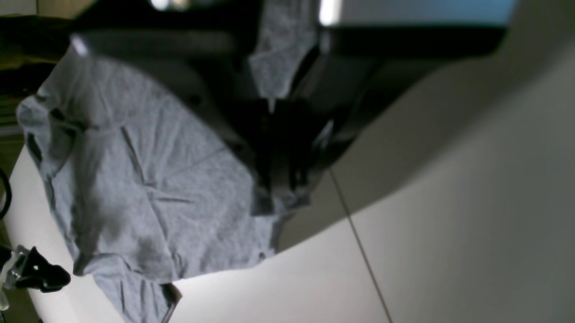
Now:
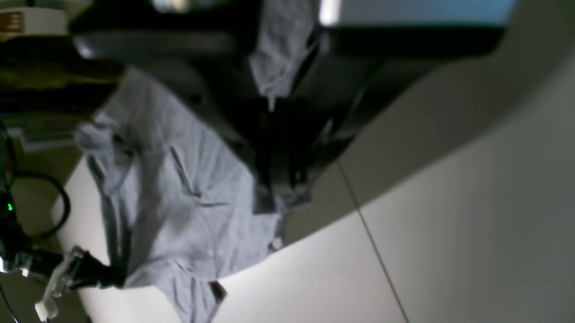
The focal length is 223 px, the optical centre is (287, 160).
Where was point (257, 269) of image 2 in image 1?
[226, 272]
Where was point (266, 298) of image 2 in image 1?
[236, 305]
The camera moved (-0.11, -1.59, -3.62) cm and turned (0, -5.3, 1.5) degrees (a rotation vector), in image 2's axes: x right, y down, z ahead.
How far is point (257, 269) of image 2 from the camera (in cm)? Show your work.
Match in image 1: (226, 272)
Lens distortion: too large to triangulate
Estimated depth ~ 32.7 cm
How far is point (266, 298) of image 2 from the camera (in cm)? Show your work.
Match in image 1: (236, 305)
Lens distortion: too large to triangulate
Estimated depth ~ 32.4 cm
